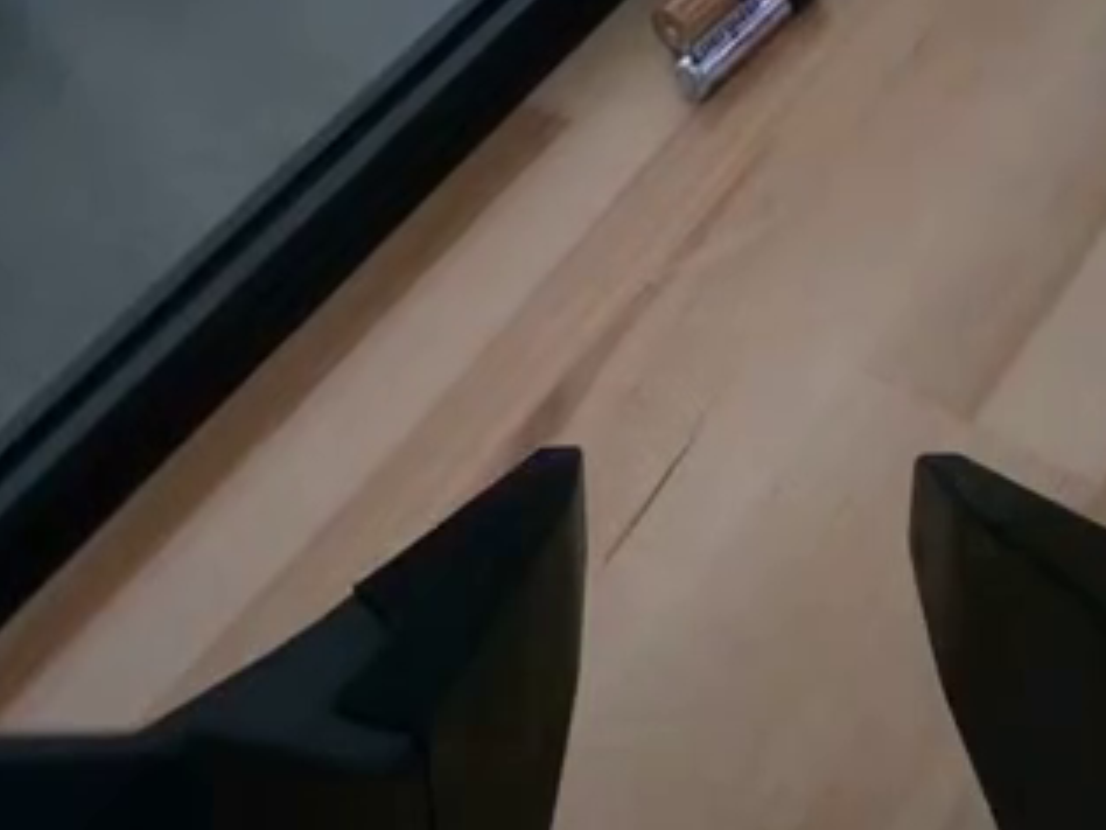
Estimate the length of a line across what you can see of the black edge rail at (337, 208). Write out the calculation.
True size ≈ 2.5 cm
Endpoints: (294, 162), (373, 247)
Size in pixels = √((373 − 294)² + (247 − 162)²) = 116 px
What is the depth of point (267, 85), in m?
1.755
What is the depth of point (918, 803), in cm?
15.8
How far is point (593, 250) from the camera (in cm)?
23.6
